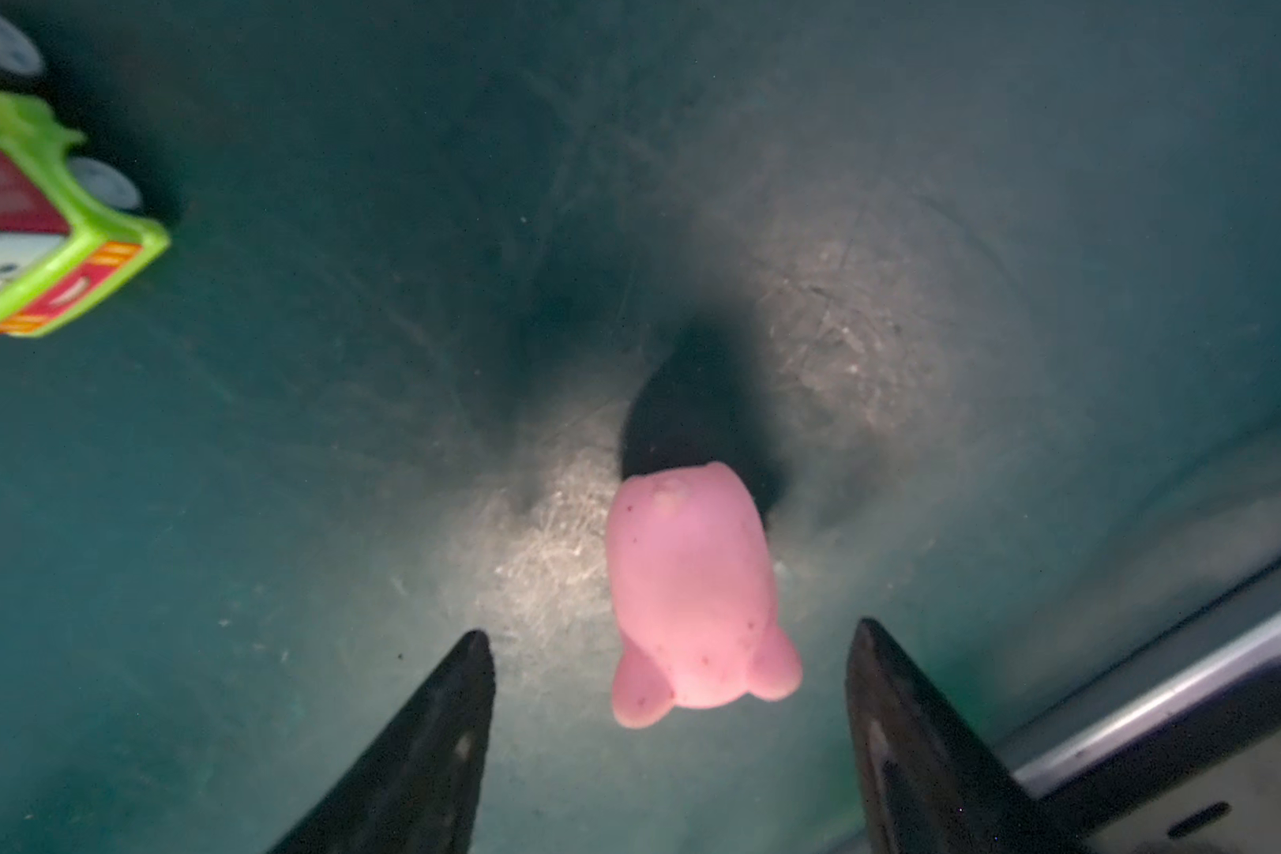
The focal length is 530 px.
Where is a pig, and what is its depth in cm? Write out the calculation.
Pixel: (708, 648)
Edge pixels: (613, 607), (773, 574)
Size in the image = √((773 − 613)² + (607 − 574)²) = 163 px
True size ≈ 2.8 cm
Depth = focal length × true size ÷ size in the image = 530 × 2.8 ÷ 163 = 9.1 cm
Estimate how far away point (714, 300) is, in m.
0.098
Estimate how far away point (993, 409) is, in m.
0.105
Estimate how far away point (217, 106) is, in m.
0.087
